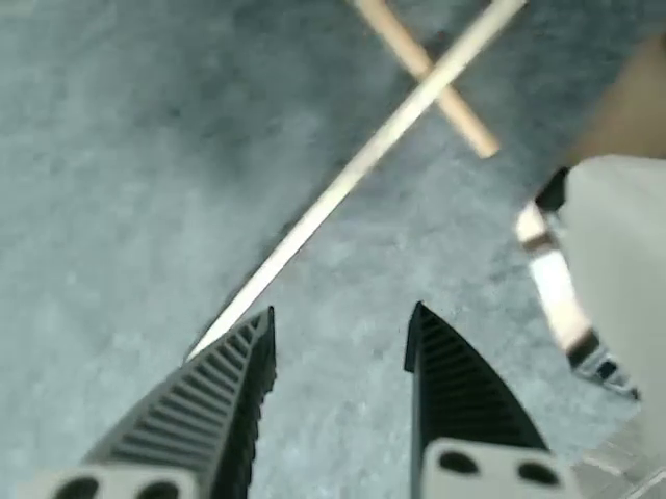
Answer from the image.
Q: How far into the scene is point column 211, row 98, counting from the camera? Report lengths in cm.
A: 14.6 cm.
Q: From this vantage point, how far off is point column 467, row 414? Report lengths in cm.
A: I'd say 8.8 cm.
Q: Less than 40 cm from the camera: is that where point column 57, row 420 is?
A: Yes
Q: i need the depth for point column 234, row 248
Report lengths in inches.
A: It's roughly 6.6 in from the lens.
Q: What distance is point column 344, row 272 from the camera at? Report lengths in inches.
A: Maybe 6.7 in.
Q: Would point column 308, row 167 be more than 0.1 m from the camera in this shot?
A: Yes
